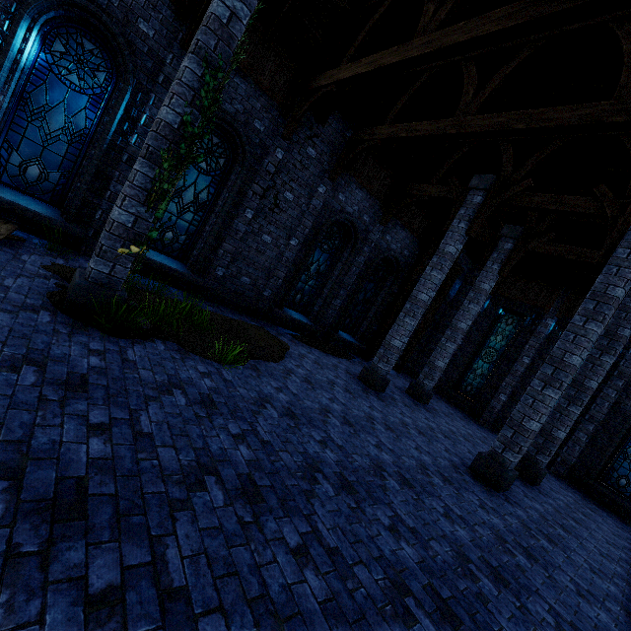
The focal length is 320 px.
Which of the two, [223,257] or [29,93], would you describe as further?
[223,257]

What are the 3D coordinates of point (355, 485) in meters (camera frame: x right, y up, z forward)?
(0.53, -2.26, 4.18)

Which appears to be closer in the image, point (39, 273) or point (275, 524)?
point (275, 524)

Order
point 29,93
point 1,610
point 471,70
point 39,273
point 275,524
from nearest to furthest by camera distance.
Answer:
1. point 1,610
2. point 275,524
3. point 39,273
4. point 29,93
5. point 471,70

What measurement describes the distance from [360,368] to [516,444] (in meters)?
6.03

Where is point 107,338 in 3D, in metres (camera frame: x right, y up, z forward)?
(-2.95, -0.33, 4.48)

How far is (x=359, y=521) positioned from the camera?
3.54 meters

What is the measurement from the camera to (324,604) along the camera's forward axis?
2396 millimetres

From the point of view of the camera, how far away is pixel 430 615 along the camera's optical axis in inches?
111

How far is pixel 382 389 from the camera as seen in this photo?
10.1 meters

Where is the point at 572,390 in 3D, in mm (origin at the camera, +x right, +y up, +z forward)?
(7218, -2120, 8867)

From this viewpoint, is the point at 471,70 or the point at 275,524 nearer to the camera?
the point at 275,524

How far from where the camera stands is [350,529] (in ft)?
10.9

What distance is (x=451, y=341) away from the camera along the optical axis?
11.7 m

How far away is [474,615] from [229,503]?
105 inches

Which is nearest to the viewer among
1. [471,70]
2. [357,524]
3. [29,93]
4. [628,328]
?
[357,524]

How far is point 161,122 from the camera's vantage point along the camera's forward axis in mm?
4473

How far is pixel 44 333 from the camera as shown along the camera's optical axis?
3.82 m

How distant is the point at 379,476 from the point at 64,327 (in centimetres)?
487

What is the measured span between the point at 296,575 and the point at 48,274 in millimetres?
6088

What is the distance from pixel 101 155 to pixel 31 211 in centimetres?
186

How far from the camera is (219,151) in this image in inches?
346

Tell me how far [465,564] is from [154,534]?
3637 millimetres
